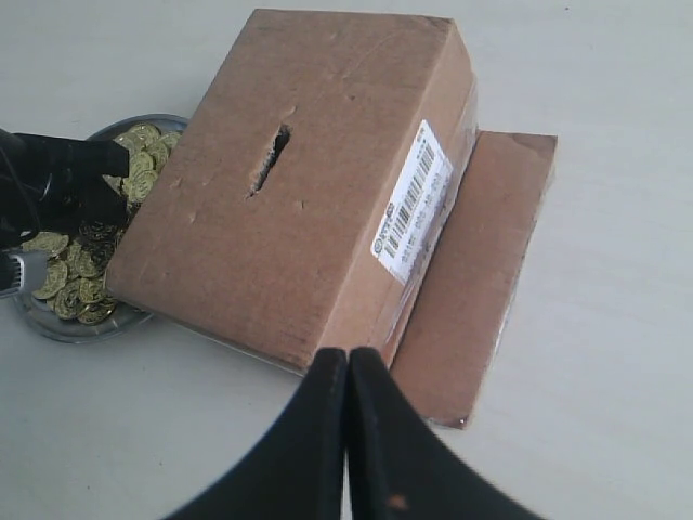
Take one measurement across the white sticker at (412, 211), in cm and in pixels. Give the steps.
True span ≈ 7.6 cm
Endpoints: (388, 271), (440, 143)
Span in the image = √((440 − 388)² + (271 − 143)²) = 138 px
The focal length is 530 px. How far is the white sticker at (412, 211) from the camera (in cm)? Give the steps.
Distance = focal length × true span / span in the image = 530 × 7.6 / 138 = 29.2 cm
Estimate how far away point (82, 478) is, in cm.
35.6
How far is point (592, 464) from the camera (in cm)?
27.1
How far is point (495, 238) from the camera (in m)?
0.33
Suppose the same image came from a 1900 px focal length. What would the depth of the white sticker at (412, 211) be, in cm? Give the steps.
Distance = focal length × true span / span in the image = 1900 × 7.6 / 138 = 104.6 cm
